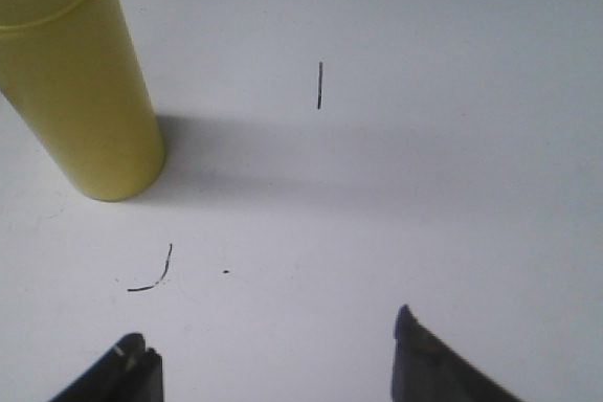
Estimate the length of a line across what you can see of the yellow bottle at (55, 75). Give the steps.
Physical size ≈ 6.3 cm
Edges: (14, 107), (126, 23)
Apparent size = √((126 - 14)² + (107 - 23)²) = 140 px
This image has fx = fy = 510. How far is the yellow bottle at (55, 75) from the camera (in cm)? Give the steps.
Depth = focal length × physical size / apparent size = 510 × 6.3 / 140 = 22.9 cm
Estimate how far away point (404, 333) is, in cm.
10.9
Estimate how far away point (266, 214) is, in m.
0.315
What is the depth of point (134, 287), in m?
0.296
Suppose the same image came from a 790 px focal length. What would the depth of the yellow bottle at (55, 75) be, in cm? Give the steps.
Depth = focal length × physical size / apparent size = 790 × 6.3 / 140 = 35.5 cm
